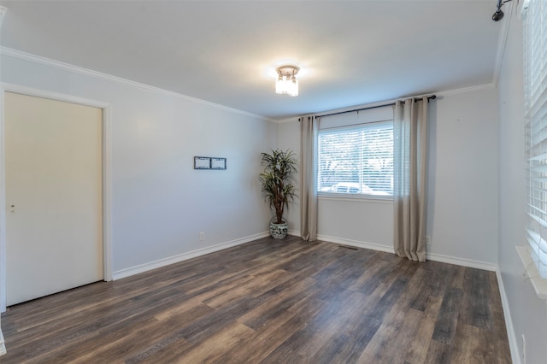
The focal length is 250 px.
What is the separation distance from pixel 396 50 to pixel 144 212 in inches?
141

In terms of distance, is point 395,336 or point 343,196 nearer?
point 395,336

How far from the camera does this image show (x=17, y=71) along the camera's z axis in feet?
8.11

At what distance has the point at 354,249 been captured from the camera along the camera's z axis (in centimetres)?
436

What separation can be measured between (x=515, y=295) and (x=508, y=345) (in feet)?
1.51

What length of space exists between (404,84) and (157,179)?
12.0ft

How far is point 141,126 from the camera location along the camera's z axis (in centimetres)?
340

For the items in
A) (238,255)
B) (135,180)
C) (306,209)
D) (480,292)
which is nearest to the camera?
(480,292)

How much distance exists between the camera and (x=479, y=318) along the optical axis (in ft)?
7.45

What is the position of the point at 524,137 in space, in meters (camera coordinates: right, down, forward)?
(1.43, -0.26, 1.42)

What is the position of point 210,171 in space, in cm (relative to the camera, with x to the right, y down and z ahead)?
(-108, -18, 429)

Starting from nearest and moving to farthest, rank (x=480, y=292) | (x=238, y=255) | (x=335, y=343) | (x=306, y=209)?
(x=335, y=343) → (x=480, y=292) → (x=238, y=255) → (x=306, y=209)

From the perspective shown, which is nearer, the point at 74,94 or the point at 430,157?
the point at 74,94

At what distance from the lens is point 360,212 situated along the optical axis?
455 cm

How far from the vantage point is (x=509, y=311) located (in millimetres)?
2086

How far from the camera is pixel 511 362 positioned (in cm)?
174

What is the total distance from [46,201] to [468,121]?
5372 mm

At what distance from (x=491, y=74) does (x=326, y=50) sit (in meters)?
2.19

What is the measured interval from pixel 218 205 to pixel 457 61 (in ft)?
12.6

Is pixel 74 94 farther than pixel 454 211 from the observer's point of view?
No

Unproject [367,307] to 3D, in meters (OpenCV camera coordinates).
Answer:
(0.94, 1.25, 2.49)

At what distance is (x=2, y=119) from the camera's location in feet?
7.36

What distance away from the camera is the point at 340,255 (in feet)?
13.3
